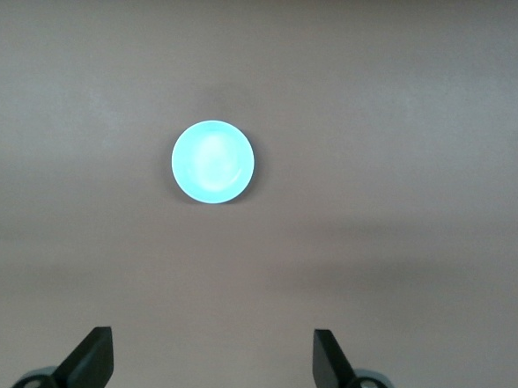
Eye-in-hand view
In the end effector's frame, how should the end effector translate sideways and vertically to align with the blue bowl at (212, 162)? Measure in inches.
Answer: 1.1in left, 3.7in up
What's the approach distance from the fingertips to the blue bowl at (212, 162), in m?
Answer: 0.381m
